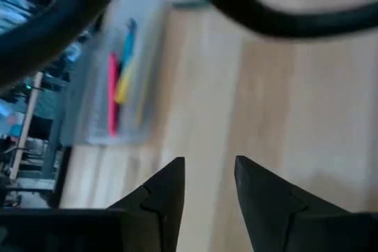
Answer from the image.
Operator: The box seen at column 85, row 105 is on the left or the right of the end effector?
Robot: left
